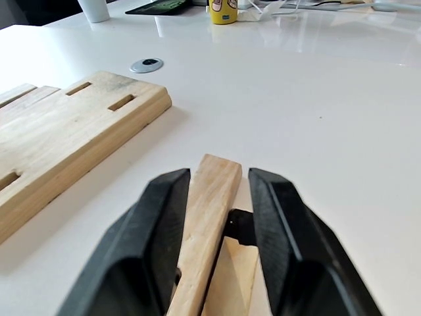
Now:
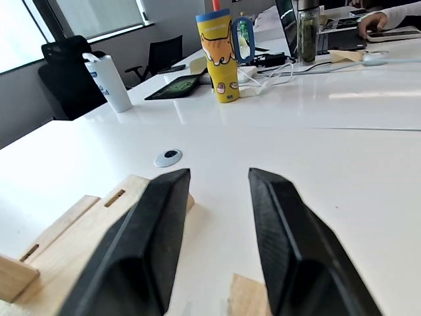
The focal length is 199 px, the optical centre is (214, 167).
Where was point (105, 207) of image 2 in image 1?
[64, 97]
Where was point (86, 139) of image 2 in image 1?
[50, 44]
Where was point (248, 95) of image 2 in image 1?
[246, 19]
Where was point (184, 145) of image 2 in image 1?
[165, 55]
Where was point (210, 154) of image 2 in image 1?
[195, 68]
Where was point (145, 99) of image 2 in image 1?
[126, 12]
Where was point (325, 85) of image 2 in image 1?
[331, 21]
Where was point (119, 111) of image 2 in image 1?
[93, 21]
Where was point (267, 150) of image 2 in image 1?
[259, 69]
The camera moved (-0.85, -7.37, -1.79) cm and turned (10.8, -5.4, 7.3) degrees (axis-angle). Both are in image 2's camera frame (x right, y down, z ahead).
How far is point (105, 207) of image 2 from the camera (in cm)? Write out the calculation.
Same point in image 1: (64, 97)
Lens distortion: small
With the camera's turn undone = (64, 97) rotated by (-10.8, 5.4, -7.3) degrees = (92, 156)
Disparity in y = 156 − 207 = -51 px
Pixels from centre = 156 − 167 = -11 px
Depth = (focal length × move down − pixels from centre × move ahead) ÷ disparity = (199 × (-7.37) − (-11) × (-1.79)) ÷ (-51) = (-1466.63 − 19.69) ÷ (-51) = -1486.32 ÷ (-51) = 29.1 cm
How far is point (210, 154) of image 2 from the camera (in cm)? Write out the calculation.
Same point in image 1: (195, 68)
Lens distortion: small
With the camera's turn undone = (195, 68) rotated by (-10.8, 5.4, -7.3) degrees = (205, 113)
Disparity in y = 113 − 154 = -41 px
Pixels from centre = 113 − 167 = -54 px
Depth = (focal length × move down − pixels from centre × move ahead) ÷ disparity = (199 × (-7.37) − (-54) × (-1.79)) ÷ (-41) = (-1466.63 − 96.66) ÷ (-41) = -1563.29 ÷ (-41) = 38.1 cm
